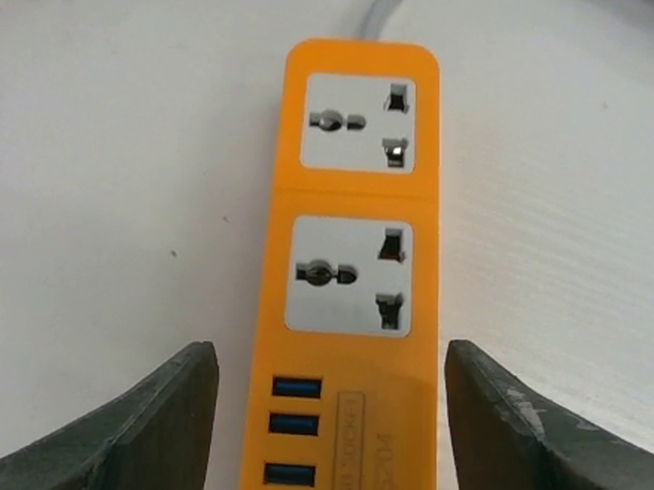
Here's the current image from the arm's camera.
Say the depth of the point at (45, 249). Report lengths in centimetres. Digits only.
21.2
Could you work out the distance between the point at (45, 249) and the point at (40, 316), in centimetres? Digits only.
2.3
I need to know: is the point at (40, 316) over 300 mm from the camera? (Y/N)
N
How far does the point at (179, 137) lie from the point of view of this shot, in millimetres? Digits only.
229
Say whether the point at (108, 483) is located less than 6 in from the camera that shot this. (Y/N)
Y
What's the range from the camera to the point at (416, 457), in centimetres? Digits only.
15.6
